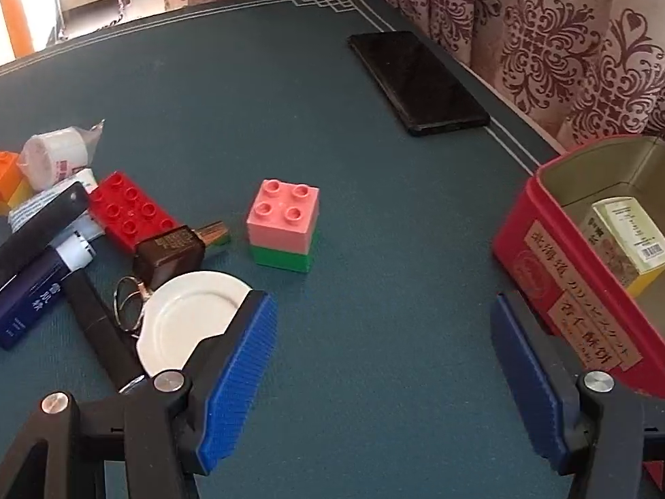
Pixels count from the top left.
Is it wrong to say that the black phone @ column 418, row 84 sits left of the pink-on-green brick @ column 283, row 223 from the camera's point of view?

yes

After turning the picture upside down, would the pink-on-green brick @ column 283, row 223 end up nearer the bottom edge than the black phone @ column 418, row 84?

no

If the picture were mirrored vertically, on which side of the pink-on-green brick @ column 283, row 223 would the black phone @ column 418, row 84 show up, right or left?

right

